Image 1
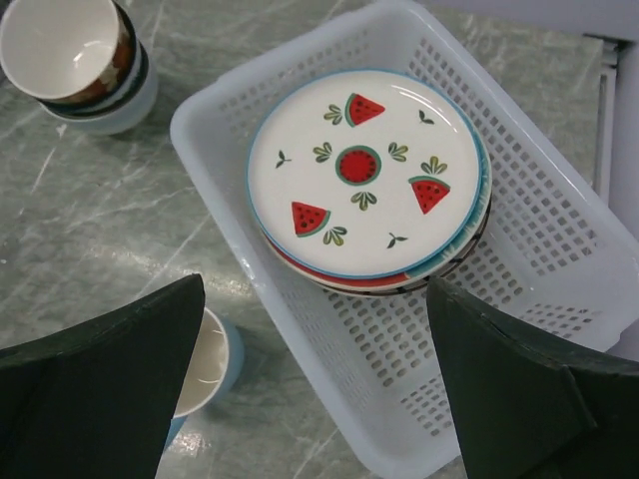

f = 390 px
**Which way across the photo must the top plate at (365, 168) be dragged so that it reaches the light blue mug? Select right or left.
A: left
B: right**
A

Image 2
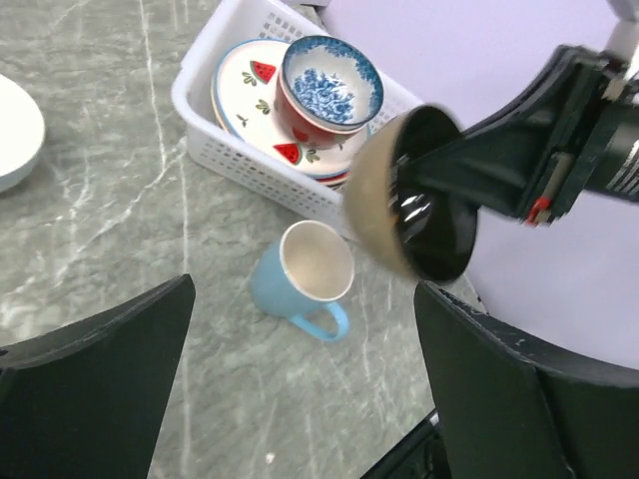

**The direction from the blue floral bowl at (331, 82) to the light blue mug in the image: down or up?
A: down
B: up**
A

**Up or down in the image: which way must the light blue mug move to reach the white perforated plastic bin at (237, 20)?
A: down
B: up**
B

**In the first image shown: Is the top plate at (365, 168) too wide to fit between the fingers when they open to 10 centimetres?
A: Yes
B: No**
A

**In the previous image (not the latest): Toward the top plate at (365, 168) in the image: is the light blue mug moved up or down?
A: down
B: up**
B

